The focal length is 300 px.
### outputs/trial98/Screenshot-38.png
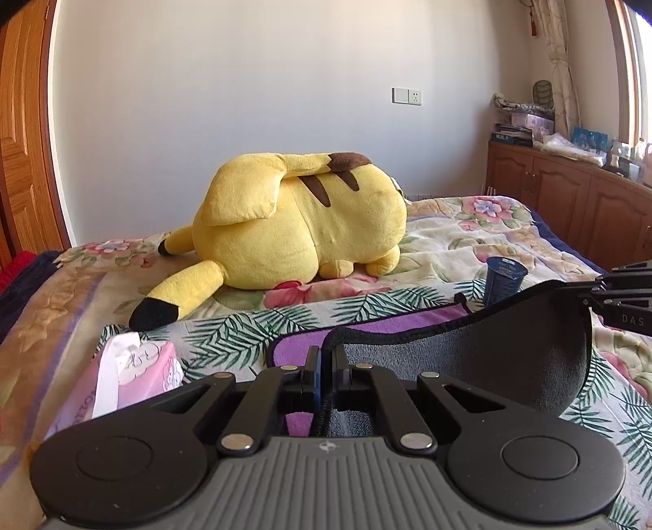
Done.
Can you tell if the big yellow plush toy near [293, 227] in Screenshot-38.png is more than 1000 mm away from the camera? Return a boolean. False
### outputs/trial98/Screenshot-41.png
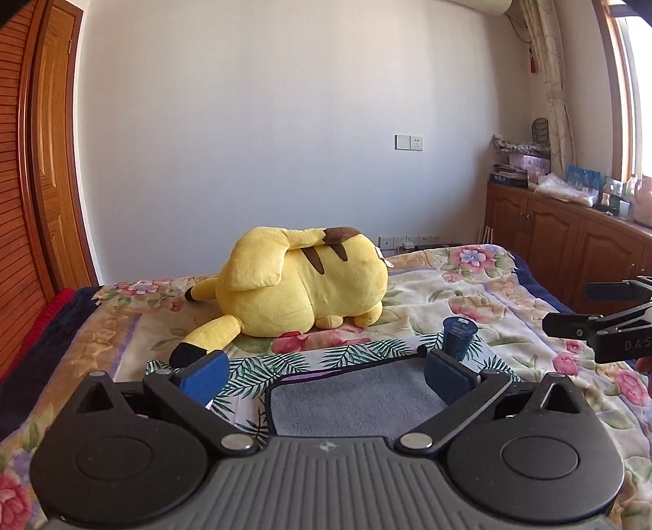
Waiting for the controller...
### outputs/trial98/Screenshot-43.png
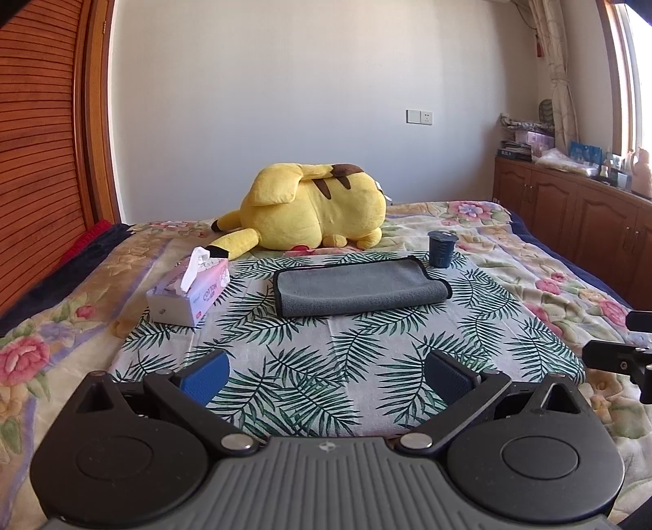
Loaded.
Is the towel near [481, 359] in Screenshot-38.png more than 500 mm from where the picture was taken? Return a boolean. False
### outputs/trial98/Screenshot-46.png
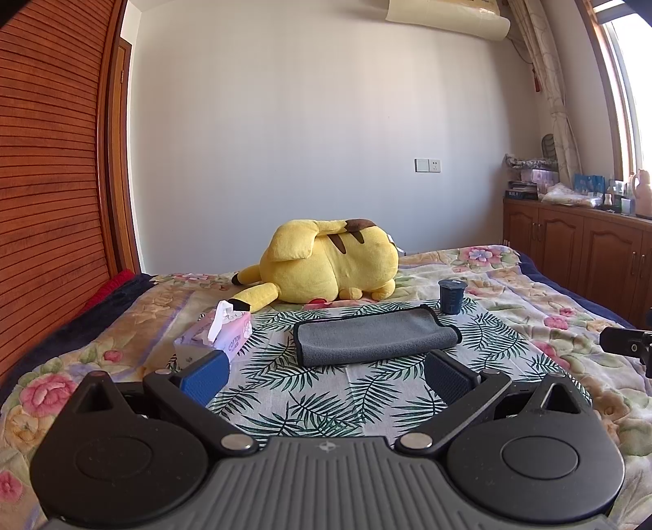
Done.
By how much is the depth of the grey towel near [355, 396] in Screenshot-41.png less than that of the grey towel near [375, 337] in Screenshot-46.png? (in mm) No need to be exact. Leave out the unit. 108
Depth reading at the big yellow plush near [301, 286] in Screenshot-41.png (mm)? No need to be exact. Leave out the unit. 632
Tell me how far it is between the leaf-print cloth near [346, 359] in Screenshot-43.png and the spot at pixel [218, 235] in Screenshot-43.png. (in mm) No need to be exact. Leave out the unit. 670
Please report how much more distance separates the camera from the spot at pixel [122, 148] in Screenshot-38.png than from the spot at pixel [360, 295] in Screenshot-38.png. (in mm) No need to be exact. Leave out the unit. 684
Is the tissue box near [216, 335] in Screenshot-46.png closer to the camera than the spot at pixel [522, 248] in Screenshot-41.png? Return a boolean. True
